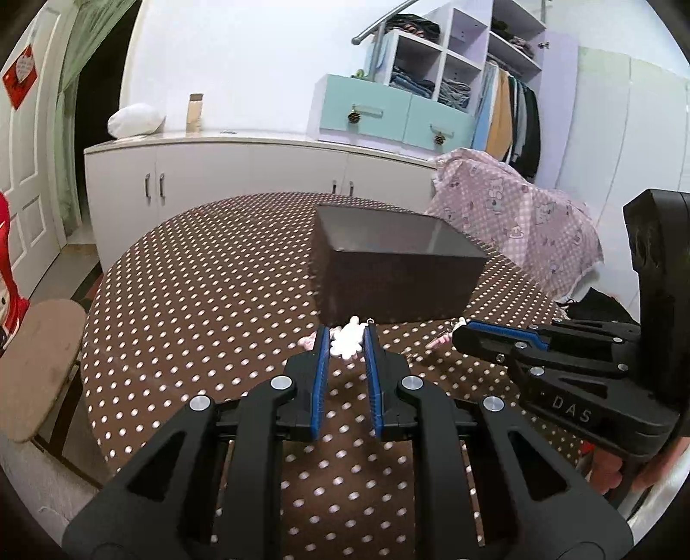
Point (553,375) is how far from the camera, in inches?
3.1 inches.

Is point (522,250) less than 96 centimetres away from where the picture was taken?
Yes.

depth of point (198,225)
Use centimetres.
30.8 centimetres.

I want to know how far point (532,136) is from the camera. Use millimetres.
1052 millimetres.

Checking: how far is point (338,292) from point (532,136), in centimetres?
151.5 centimetres.

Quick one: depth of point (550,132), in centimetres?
102.5 centimetres.

